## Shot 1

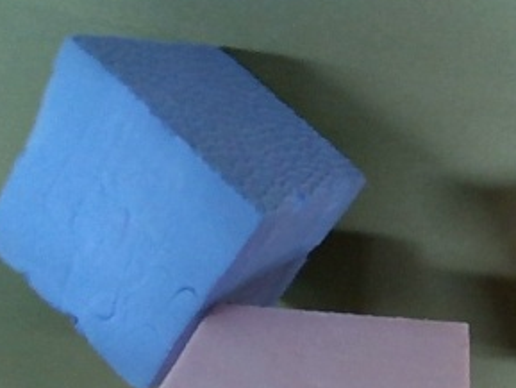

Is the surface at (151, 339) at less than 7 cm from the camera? No.
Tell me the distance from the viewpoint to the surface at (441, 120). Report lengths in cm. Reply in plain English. The camera is 19.2 cm from the surface at (441, 120).
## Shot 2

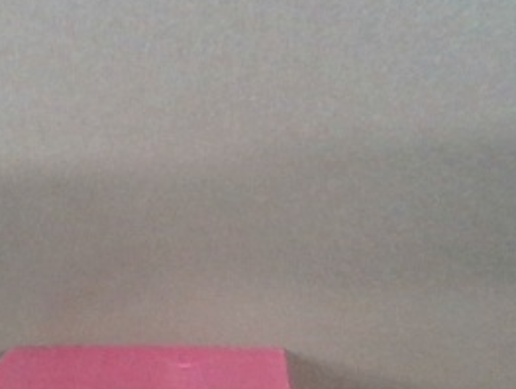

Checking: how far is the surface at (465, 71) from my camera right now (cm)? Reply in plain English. 15.7 cm.
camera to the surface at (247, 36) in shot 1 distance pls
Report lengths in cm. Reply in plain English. Roughly 20.3 cm.
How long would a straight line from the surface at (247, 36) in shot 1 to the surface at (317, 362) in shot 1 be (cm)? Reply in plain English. That's roughly 10.1 cm.
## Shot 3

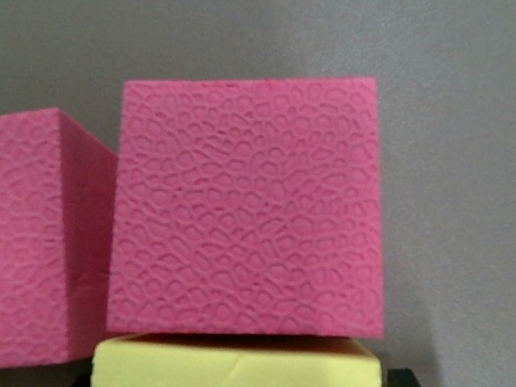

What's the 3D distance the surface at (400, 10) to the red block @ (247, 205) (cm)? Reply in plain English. Estimated: 11.8 cm.
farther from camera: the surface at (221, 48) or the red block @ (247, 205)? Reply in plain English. The surface at (221, 48) is the more distant one.
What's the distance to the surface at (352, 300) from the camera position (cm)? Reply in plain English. 10.0 cm.
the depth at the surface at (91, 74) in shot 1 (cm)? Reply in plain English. Its depth is about 15.8 cm.
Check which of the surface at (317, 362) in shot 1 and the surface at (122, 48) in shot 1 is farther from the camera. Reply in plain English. The surface at (122, 48) in shot 1, by depth.
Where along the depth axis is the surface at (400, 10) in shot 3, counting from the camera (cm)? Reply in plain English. 18.1 cm or so.
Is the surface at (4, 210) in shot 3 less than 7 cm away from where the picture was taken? No.
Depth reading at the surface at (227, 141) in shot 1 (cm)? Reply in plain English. It's 16.3 cm away.
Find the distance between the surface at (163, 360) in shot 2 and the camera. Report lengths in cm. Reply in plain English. It's 15.7 cm away.
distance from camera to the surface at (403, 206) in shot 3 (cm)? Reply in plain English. About 16.5 cm from the camera.
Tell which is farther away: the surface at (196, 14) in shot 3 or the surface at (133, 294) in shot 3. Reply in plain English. Probably the surface at (196, 14) in shot 3.
